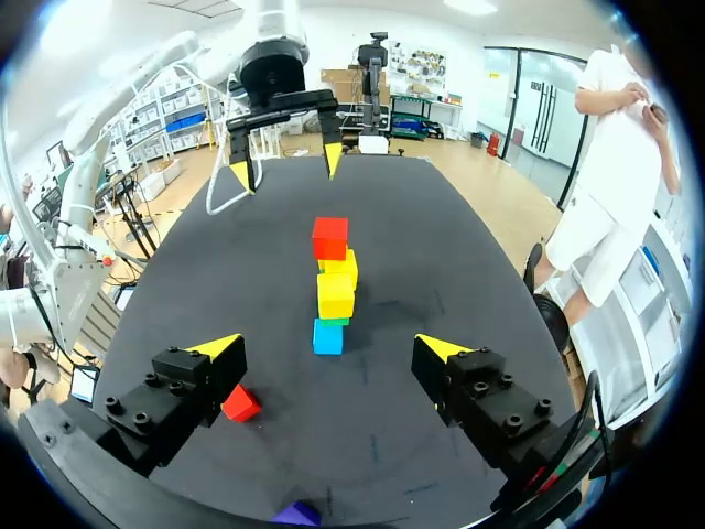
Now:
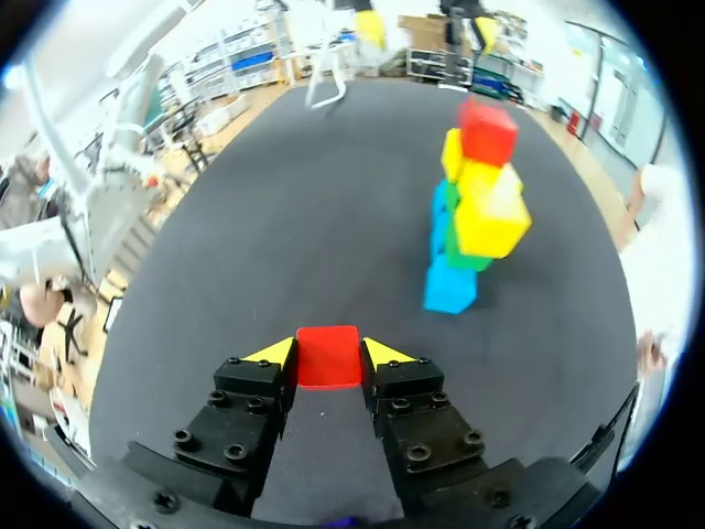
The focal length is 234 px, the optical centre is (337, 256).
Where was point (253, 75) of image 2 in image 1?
[187, 137]
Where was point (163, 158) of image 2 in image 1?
[104, 222]
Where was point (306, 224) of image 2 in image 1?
[233, 305]
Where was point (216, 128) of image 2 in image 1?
[152, 194]
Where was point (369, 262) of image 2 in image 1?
[276, 328]
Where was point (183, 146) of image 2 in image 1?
[123, 213]
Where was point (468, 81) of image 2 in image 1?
[387, 126]
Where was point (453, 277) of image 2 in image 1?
[326, 332]
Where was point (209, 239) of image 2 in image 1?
[167, 319]
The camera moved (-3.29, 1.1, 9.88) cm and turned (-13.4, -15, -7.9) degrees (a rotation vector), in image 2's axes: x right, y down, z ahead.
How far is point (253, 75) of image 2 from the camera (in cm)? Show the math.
Match in image 1: (187, 137)
Lens distortion: too large to triangulate
Depth: about 312.9 cm
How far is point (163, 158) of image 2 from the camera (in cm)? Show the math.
Match in image 1: (104, 222)
Lens distortion: too large to triangulate
Depth: about 232.1 cm
